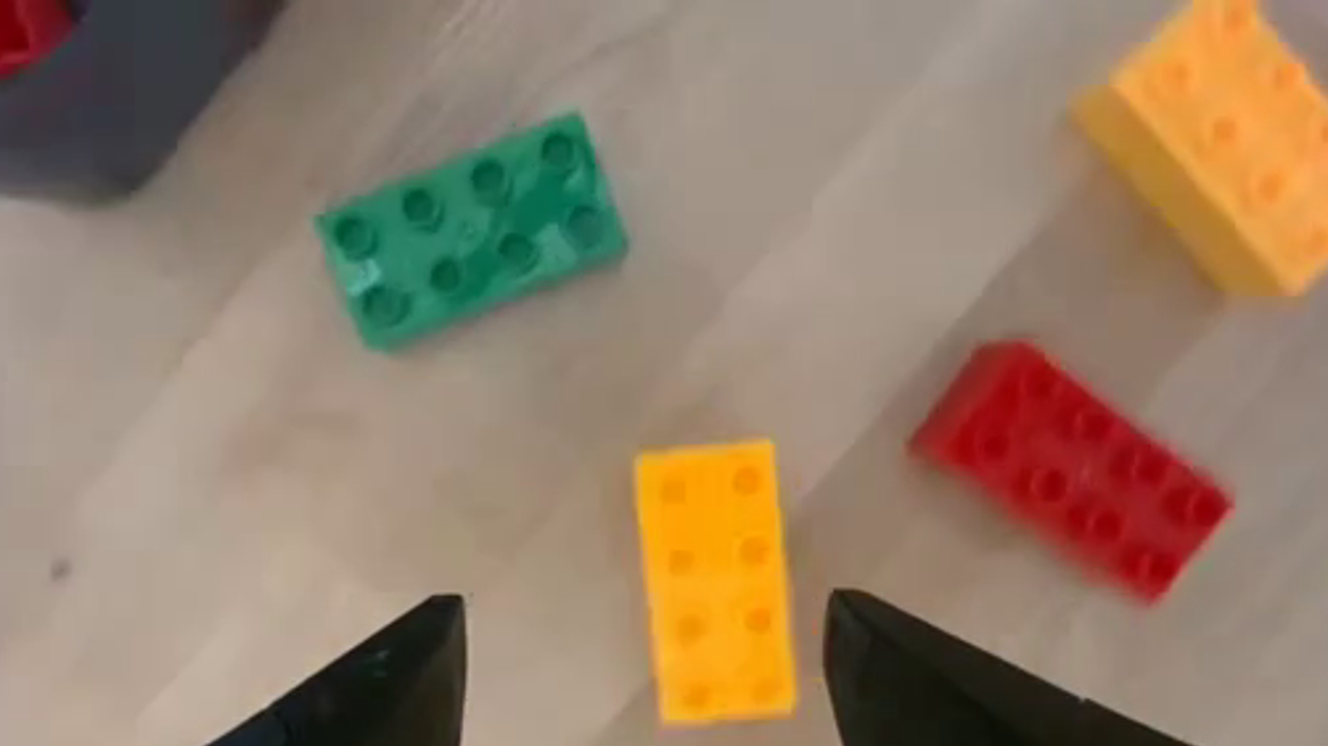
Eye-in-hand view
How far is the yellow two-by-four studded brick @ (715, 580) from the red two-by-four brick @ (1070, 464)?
8.4 cm.

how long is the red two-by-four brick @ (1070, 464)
6.6 cm.

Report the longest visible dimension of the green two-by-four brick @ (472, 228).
6.2 cm.

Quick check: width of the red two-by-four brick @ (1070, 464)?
3.1 cm.

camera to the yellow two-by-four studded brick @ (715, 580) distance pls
19.3 cm.

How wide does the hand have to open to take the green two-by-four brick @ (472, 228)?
3.1 cm.

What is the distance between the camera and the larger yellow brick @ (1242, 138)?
18.1 cm.

